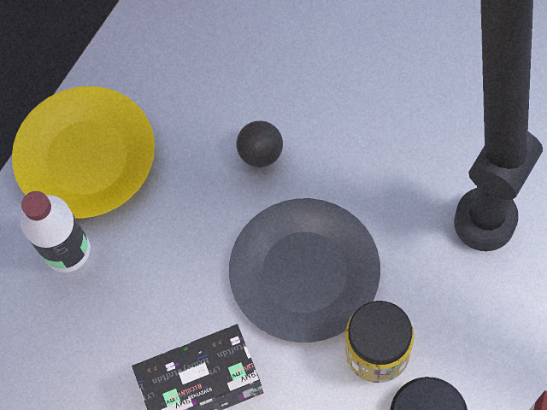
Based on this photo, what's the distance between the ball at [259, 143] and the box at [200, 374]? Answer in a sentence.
From the ball at [259, 143] to the box at [200, 374] it is 0.29 m.

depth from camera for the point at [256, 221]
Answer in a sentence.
The point at [256, 221] is at a depth of 1.36 m.

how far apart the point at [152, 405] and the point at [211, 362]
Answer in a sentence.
distance from the point at [152, 405] to the point at [211, 362] is roughly 0.08 m

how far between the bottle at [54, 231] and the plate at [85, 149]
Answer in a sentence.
The direct distance between the bottle at [54, 231] and the plate at [85, 149] works out to 0.19 m.

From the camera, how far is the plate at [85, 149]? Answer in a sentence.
Along the camera's viewing axis, the plate at [85, 149] is 1.42 m out.

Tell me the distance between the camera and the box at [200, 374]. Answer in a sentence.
Relative to the camera, the box at [200, 374] sits at a depth of 1.24 m.

